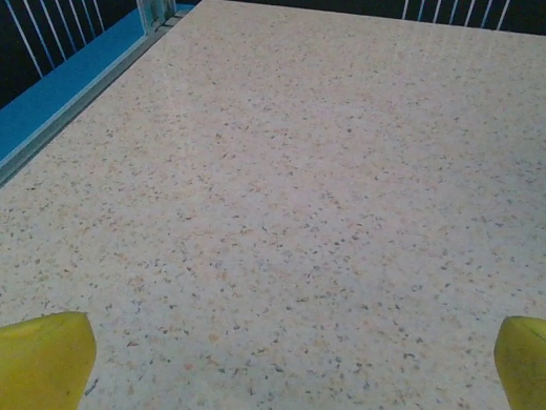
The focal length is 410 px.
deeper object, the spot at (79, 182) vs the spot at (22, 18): The spot at (22, 18)
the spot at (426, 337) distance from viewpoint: 0.20 metres
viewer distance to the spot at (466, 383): 0.19 metres
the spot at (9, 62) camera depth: 0.36 metres
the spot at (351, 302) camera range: 0.22 metres
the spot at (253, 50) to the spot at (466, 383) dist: 0.35 metres
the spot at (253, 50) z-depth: 0.42 metres
